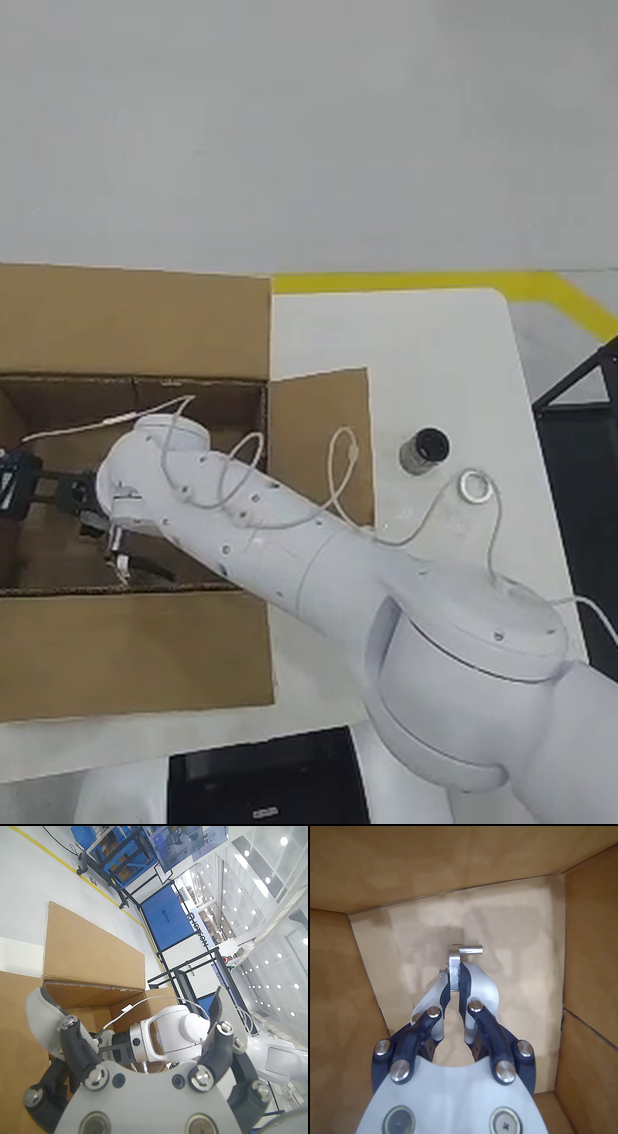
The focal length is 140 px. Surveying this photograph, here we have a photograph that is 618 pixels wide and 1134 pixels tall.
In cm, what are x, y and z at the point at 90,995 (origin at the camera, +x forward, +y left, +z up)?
(31.9, 14.8, -3.5)

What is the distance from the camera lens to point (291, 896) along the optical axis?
10.579 ft

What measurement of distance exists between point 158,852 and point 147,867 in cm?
62.0

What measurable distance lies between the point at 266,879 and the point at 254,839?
1.06m

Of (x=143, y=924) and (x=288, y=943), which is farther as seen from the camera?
(x=288, y=943)

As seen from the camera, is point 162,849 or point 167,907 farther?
point 167,907

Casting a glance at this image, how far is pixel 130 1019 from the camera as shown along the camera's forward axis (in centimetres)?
45.5

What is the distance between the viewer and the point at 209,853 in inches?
122.13

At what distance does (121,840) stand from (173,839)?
3.252ft

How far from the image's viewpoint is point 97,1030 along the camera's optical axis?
416 mm

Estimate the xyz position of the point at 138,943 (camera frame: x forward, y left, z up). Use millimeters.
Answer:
(2737, 311, 710)

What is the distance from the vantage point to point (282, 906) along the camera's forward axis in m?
3.52

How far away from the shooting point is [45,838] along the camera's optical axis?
1.53 meters

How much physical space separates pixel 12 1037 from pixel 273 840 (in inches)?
212.15

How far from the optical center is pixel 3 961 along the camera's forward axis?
0.27 metres

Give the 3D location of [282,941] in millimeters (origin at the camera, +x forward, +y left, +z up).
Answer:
(4527, -4267, 1266)

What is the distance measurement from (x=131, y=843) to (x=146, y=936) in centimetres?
166.0

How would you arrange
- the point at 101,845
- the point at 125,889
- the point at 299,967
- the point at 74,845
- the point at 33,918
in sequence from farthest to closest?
1. the point at 299,967
2. the point at 125,889
3. the point at 101,845
4. the point at 74,845
5. the point at 33,918

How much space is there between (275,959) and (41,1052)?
6.76 metres

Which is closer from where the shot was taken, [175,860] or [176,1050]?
[176,1050]

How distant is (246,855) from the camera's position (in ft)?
12.14

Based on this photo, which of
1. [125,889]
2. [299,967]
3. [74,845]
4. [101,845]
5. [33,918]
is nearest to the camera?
[33,918]

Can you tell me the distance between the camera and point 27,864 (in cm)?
116.9
